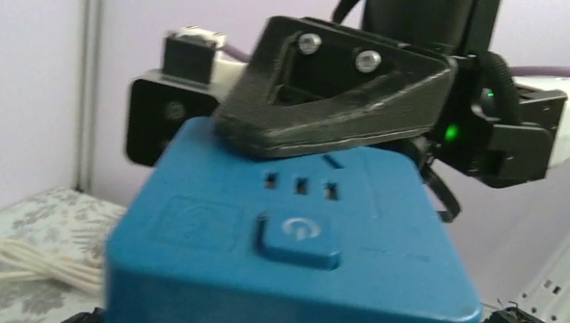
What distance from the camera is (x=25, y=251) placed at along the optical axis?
56.8cm

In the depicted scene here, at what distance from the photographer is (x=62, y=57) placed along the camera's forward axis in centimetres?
75.5

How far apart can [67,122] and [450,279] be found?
875mm

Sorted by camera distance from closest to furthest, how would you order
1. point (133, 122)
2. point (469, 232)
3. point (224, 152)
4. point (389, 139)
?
1. point (224, 152)
2. point (389, 139)
3. point (133, 122)
4. point (469, 232)

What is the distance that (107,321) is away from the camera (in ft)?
0.209

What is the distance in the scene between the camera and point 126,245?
62mm

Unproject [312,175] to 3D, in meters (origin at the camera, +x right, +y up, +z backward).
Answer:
(0.006, -0.003, -0.088)

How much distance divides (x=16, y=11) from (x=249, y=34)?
0.355m

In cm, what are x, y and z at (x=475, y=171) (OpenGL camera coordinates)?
(11.8, -0.6, -25.5)

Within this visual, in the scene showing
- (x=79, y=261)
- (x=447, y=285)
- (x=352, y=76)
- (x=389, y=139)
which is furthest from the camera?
(x=79, y=261)

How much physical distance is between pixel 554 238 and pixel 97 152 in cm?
87.4

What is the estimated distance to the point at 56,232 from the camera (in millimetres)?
685

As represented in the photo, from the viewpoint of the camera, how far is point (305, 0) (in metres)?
0.693

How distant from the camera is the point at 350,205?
81mm

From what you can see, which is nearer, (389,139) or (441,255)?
(441,255)

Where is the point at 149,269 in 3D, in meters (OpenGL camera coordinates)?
(-0.020, -0.016, -0.060)

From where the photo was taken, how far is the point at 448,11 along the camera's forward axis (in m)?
0.203

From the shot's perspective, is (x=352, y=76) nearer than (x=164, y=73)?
Yes

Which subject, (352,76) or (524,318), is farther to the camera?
(352,76)

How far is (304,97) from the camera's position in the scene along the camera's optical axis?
13.9cm

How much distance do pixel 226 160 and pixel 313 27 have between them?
0.074m

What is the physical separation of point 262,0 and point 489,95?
538 millimetres

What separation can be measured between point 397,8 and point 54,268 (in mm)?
558
